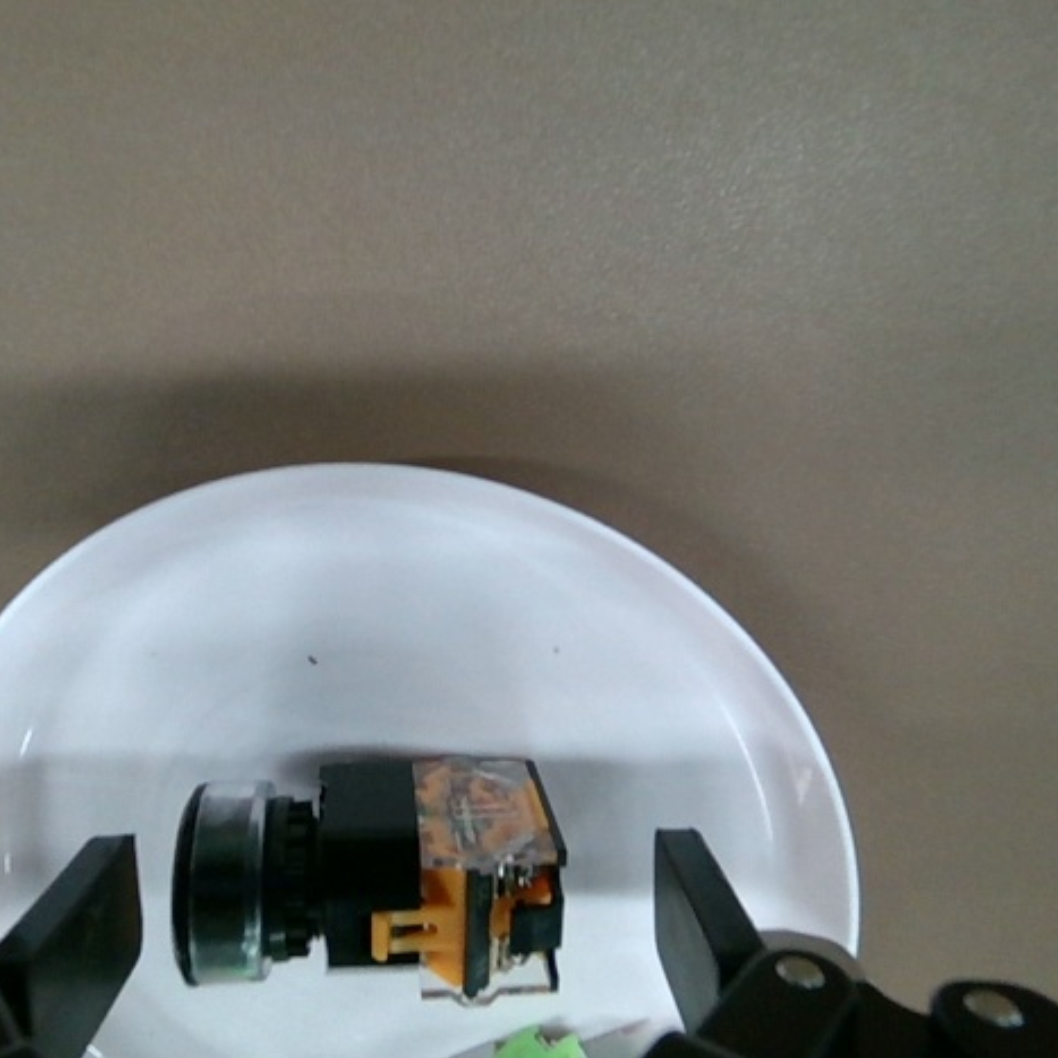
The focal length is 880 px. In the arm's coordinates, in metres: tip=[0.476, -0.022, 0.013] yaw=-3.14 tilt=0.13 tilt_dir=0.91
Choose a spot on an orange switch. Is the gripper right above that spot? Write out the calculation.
Orange switch: pixel (370, 880)
Where the gripper would land: (395, 848)
Gap right in the picture: about -0.002 m
Gap up in the picture: about 0.003 m
Picture right, in the arm's axes = (cos(yaw), sin(yaw)) = (cos(-3.14), sin(-3.14)) = (-1.000, -0.002)
Picture up, in the arm's axes = (-sin(yaw), cos(yaw)) = (0.002, -1.000)
Move = gap right * picture right + gap up * picture up = -0.002 * (-1.000, -0.002) + 0.003 * (0.002, -1.000) = (0.002, -0.003) m
Goal = tip + move = (0.476, -0.022) + (0.002, -0.003) = (0.478, -0.025) m
Distance to move = sqrt(0.002^2 + (-0.003)^2) = 0.004 m
Lined up (within 0.02 m)? 0.004 < 0.02, so yes
